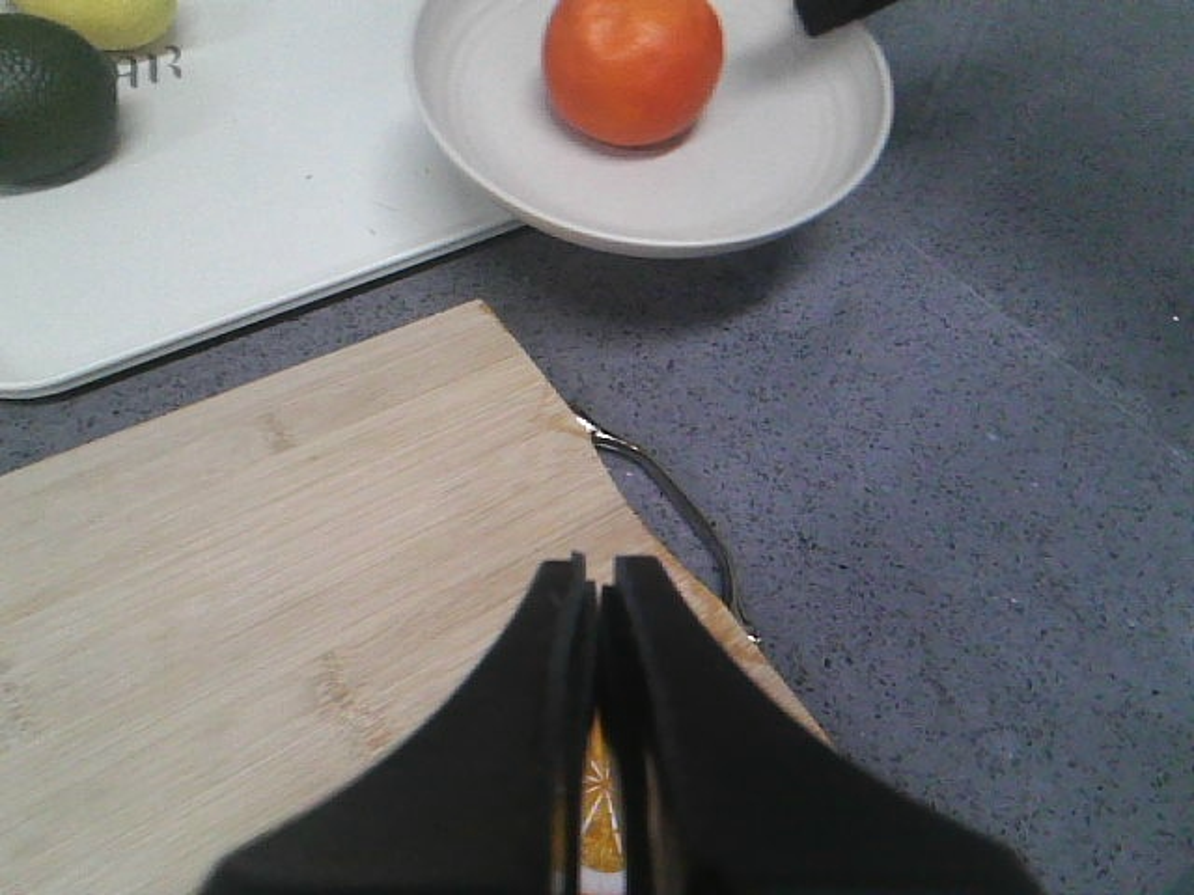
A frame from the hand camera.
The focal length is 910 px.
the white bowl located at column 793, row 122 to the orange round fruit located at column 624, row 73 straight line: 3 inches.
